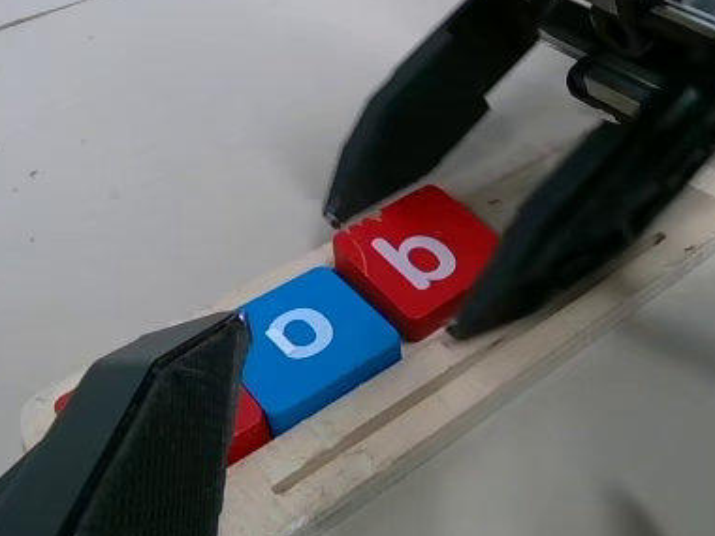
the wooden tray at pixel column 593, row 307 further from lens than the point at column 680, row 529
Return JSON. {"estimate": true}
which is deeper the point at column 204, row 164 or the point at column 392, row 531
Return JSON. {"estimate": "point at column 204, row 164"}
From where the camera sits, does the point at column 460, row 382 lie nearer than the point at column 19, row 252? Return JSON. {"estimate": true}
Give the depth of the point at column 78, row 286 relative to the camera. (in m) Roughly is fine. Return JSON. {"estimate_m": 0.19}
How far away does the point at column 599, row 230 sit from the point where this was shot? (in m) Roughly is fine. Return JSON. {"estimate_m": 0.15}
